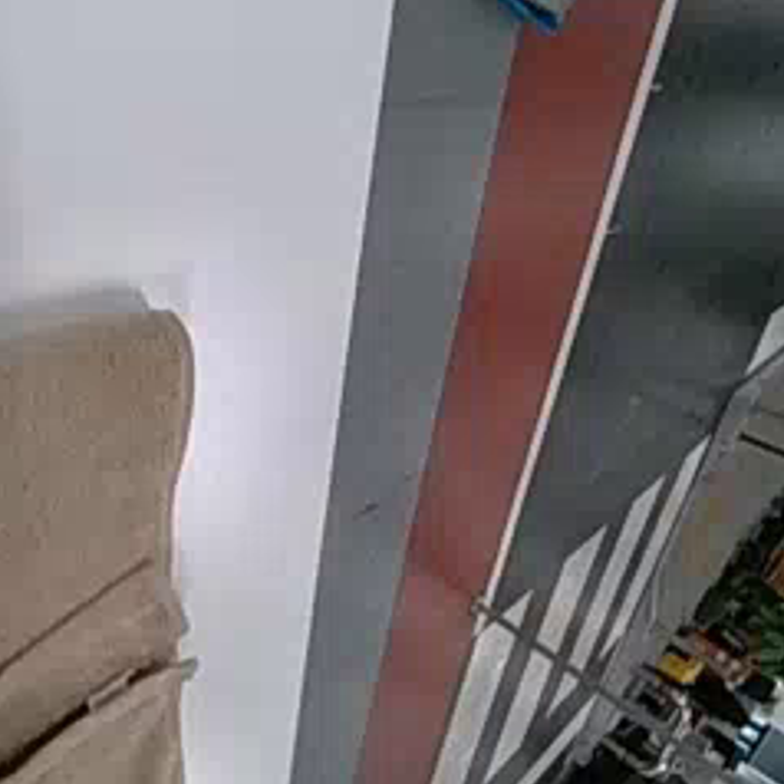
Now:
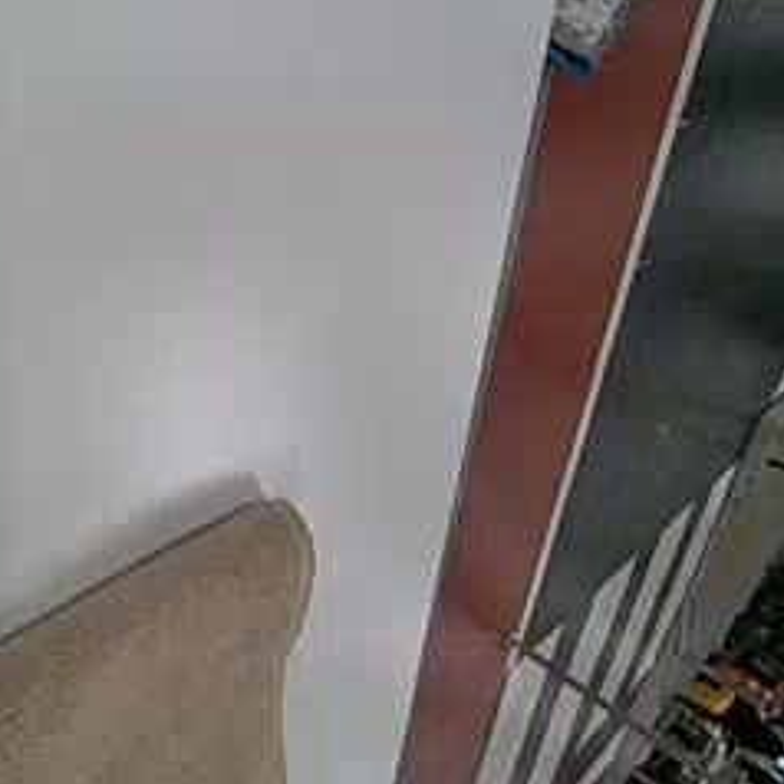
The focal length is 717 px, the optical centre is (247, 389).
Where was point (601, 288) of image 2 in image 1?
[569, 254]
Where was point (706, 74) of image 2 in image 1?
[678, 39]
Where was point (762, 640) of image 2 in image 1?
[732, 614]
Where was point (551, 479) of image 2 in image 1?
[519, 446]
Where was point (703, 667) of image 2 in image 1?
[673, 638]
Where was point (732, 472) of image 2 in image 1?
[704, 446]
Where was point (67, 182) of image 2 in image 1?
out of view
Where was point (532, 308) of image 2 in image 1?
[497, 271]
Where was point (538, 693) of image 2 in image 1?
[506, 659]
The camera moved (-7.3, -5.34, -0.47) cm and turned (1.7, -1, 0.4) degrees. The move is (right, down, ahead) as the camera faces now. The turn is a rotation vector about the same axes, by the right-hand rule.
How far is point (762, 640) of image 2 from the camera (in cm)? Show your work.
Match in image 1: (732, 614)
Lens distortion: small
Corrected for the turn = (732, 614) rotated by (-1.7, 1, -0.4) degrees = (757, 637)
Parallax in x = 757 - 762 = -5 px, too small to triangulate
Depth ≈ 779.2 cm
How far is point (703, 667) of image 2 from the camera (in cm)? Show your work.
Match in image 1: (673, 638)
Lens distortion: small
Corrected for the turn = (673, 638) rotated by (-1.7, 1, -0.4) degrees = (697, 662)
Parallax in x = 697 - 703 = -6 px, too small to triangulate
Depth ≈ 726.1 cm
